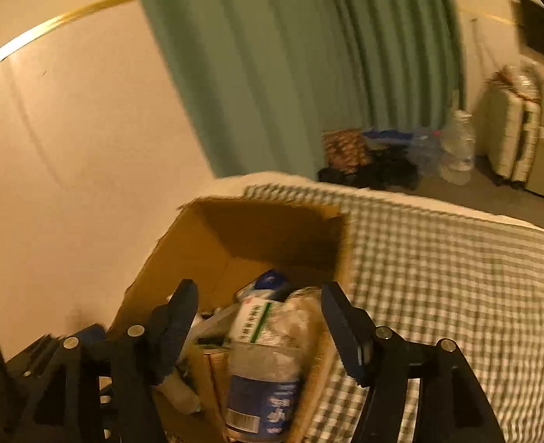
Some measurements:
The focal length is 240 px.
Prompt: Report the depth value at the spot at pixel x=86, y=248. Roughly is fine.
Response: Approximately 13 in.

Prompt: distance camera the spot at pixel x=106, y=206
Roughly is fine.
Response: Approximately 14 in.

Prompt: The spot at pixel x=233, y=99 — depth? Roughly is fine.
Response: Approximately 25 in.

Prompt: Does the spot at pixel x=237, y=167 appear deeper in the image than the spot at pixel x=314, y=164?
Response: No.

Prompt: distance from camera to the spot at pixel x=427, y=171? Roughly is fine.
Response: Approximately 47 in.

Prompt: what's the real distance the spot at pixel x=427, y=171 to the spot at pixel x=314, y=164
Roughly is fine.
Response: Approximately 29 in.

